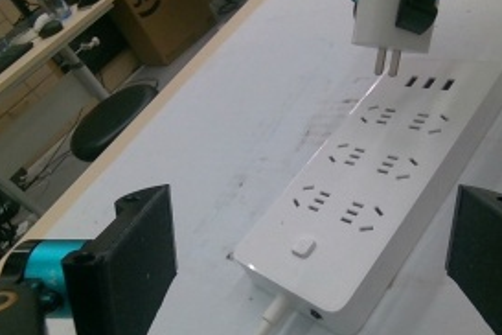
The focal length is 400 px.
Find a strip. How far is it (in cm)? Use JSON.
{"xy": [374, 181], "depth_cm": 24.8}
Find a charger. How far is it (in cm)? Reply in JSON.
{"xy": [383, 15], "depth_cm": 22.5}
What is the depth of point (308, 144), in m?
0.347
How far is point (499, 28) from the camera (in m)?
0.350
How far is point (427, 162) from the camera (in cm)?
24.2
